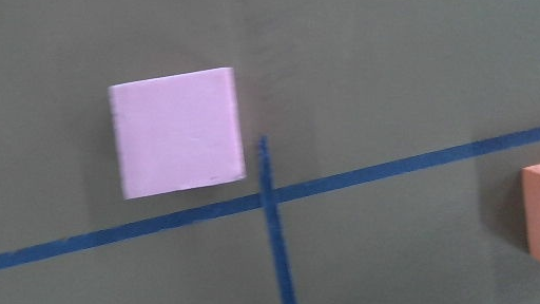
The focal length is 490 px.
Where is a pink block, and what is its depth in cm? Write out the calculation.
Location: (176, 121)
Opposite edges: (117, 142), (238, 123)
Size in the image = √((238 - 117)² + (142 - 123)²) = 122 px
Physical size ≈ 6.3 cm
Distance from the camera = focal length · physical size / size in the image = 490 · 6.3 / 122 = 25.3 cm
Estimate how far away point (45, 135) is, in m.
0.302
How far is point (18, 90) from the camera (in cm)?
30.0
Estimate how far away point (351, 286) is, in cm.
31.9
